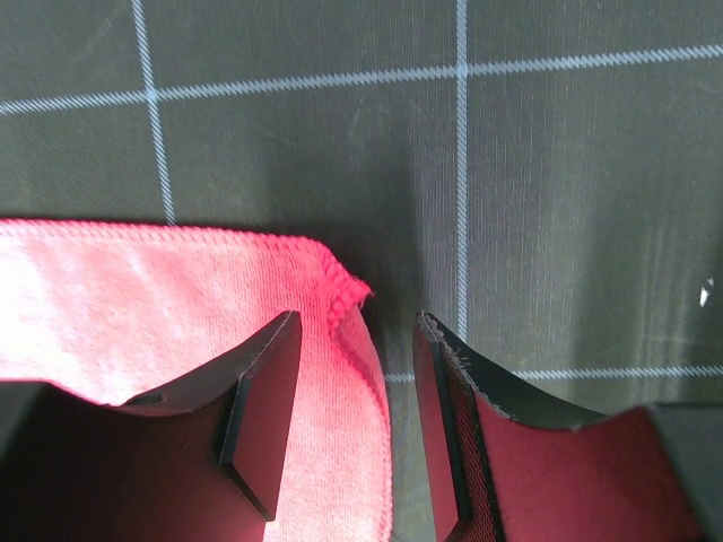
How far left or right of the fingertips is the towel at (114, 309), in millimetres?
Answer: left 93
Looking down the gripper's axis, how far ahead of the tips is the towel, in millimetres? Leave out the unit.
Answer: 14
